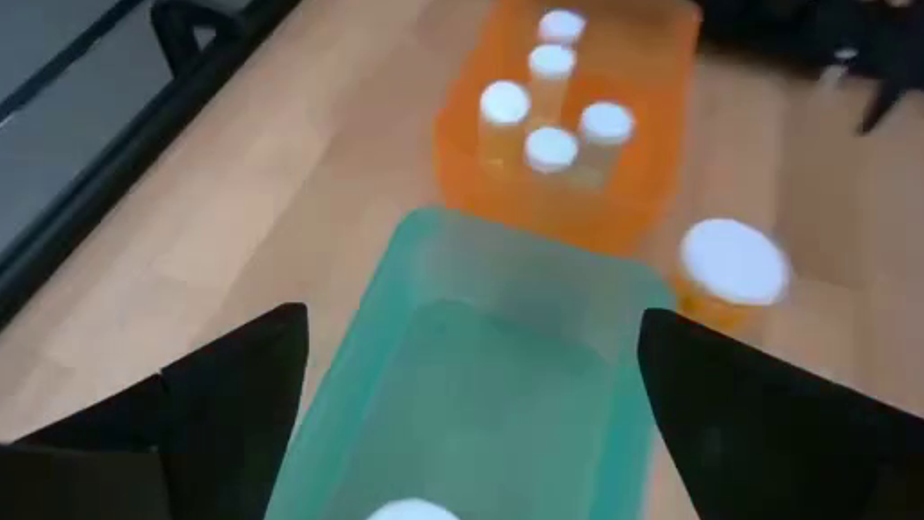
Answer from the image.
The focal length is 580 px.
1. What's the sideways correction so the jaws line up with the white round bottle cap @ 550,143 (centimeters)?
Right 5.7 cm.
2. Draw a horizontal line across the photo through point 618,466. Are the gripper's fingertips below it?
No.
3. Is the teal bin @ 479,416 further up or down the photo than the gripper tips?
Down.
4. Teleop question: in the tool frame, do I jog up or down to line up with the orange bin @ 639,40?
Up.
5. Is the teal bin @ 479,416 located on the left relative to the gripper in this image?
No.
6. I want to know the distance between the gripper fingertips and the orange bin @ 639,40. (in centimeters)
33.9 cm.
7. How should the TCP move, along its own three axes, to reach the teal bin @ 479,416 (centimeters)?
Right 1.7 cm, down 12.6 cm and forward 14.3 cm.
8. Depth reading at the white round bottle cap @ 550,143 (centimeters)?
30.6 cm.
